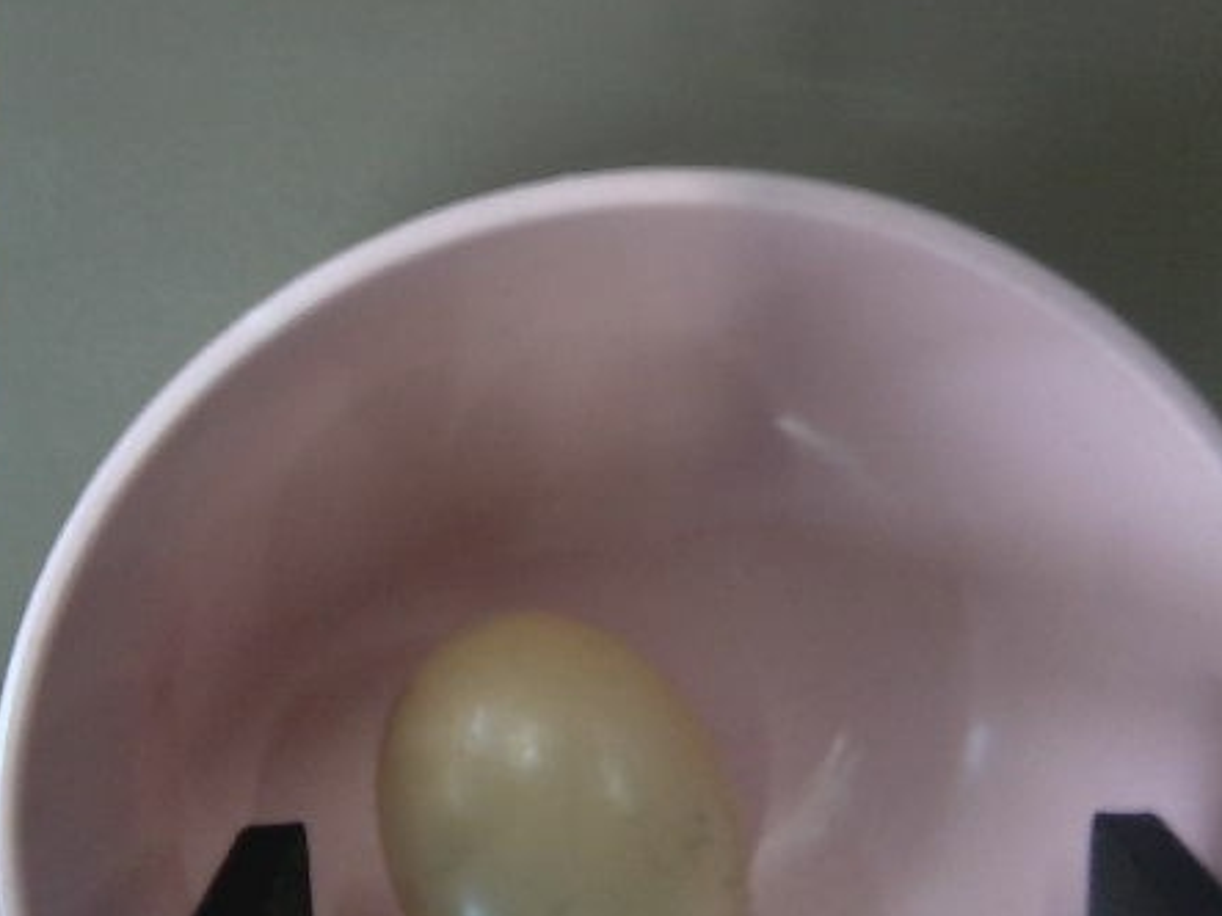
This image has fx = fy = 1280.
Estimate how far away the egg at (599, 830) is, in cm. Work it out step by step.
True span ≈ 4.5 cm
Edges: (382, 830), (740, 830)
Apparent span = 740 - 382 = 358 px
Distance from the camera = focal length * true span / apparent span = 1280 * 4.5 / 358 = 16.1 cm
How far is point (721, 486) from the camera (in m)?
0.172
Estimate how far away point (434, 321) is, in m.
0.139
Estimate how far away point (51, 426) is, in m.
0.178
